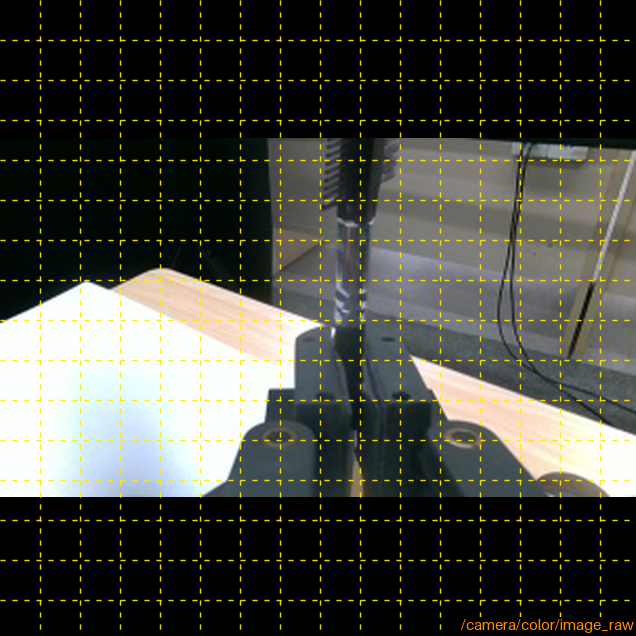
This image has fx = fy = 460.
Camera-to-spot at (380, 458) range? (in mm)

Approximately 77mm.

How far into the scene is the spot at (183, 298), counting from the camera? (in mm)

It's roughly 548mm from the lens.

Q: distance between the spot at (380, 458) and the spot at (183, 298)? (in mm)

503mm or so.

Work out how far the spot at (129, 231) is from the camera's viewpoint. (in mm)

1140mm or so.

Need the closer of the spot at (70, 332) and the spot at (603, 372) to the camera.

I'd say the spot at (70, 332).

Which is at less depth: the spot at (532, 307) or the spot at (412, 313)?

I'd say the spot at (532, 307).

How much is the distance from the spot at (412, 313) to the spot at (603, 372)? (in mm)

approx 648mm

